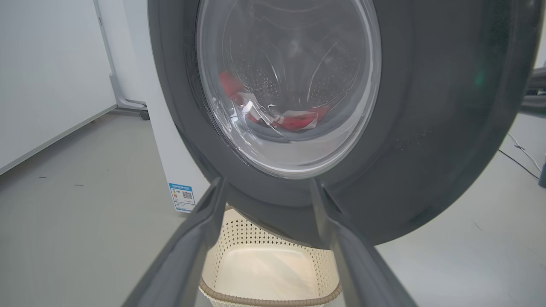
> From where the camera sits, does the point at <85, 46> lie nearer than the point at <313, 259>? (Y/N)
N
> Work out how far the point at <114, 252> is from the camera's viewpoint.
44 cm
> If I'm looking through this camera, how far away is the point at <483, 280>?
50 cm
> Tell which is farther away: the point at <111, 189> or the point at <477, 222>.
the point at <477, 222>
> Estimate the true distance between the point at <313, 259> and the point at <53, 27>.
108 cm
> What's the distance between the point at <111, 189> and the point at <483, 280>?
103 cm
